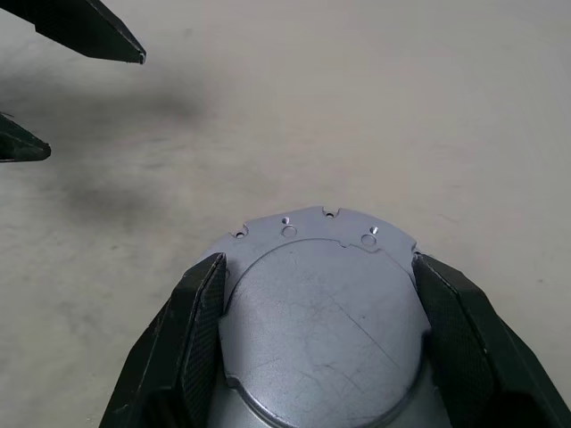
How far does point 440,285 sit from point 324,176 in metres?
0.087

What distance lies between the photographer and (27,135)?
107 mm

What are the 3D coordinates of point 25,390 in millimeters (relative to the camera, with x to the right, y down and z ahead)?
(-77, 53, 105)

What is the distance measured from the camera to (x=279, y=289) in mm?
97

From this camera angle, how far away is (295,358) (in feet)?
0.275

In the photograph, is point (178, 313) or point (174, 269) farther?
point (174, 269)

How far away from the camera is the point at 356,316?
9.0 centimetres

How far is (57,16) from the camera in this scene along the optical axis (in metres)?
0.151

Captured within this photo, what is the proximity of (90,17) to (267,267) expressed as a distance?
0.135 m

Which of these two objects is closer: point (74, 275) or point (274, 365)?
point (274, 365)

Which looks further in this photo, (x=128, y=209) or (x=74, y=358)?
(x=128, y=209)

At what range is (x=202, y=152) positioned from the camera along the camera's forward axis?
17.3 centimetres

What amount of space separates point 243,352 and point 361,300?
33mm

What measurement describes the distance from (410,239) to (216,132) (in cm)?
11.4

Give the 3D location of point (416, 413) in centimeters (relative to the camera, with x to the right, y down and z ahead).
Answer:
(3.0, 4.5, 7.8)

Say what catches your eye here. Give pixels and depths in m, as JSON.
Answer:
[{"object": "raised lid", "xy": [321, 331], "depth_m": 0.088}]

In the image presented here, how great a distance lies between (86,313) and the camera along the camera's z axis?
12.0cm

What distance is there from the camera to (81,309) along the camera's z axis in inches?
4.76
